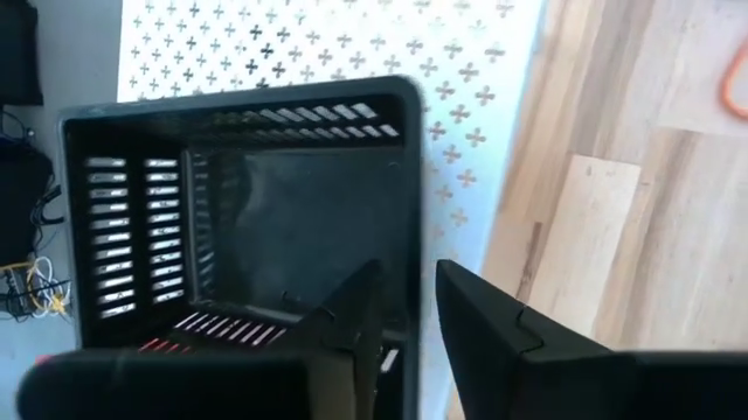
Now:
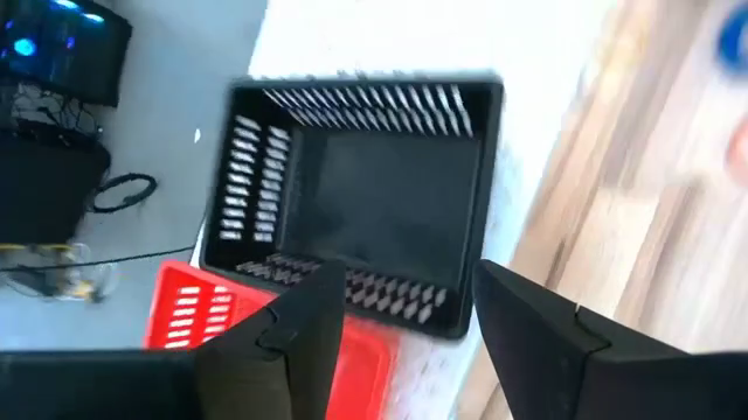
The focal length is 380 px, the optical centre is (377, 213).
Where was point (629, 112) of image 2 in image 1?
[600, 58]
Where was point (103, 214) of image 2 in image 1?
[54, 225]
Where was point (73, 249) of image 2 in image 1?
[37, 264]
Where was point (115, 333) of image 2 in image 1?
hidden
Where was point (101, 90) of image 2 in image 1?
[17, 89]
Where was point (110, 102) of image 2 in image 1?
[33, 100]
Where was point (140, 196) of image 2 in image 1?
hidden
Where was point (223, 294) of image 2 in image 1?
hidden
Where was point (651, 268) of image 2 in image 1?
[640, 240]
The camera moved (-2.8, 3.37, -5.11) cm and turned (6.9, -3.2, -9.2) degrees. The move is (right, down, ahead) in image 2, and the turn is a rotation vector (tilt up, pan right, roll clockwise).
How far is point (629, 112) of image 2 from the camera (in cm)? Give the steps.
Same point in image 1: (600, 58)
Lens distortion: small
Corrected for the turn = (600, 58) rotated by (-6.9, 3.2, 9.2) degrees = (639, 143)
Parallax in y = 143 − 112 = 31 px
Pixels from centre = 143 − 213 = -70 px
Depth = (focal length × move down − pixels from centre × move ahead) ÷ parallax = (380 × 3.37 − (-70) × (-5.11)) ÷ 31 = (1280.6 − 357.7) ÷ 31 = 922.9 ÷ 31 = 29.8 cm
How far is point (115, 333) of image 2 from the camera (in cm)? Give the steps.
Same point in image 1: hidden, so can't triangulate
Estimated depth ≈ 188.6 cm
